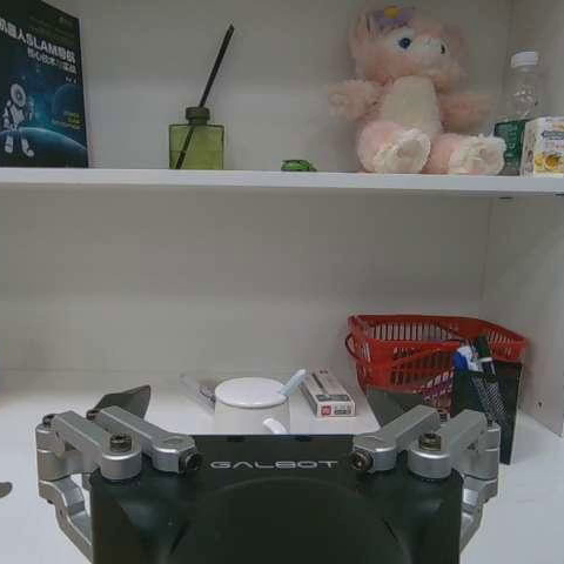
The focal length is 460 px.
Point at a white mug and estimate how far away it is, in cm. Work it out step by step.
Pixel: (250, 404)
Opposite edges: (215, 405), (287, 405)
Size in pixels = 287 - 215 = 72 px
Actual size ~ 7.6 cm
Distance = focal length * actual size / size in pixels = 460 * 7.6 / 72 = 48.6 cm
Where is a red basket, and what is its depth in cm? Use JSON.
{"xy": [402, 353], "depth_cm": 64.7}
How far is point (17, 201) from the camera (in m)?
0.775
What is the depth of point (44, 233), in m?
0.785
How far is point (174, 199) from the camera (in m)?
0.775
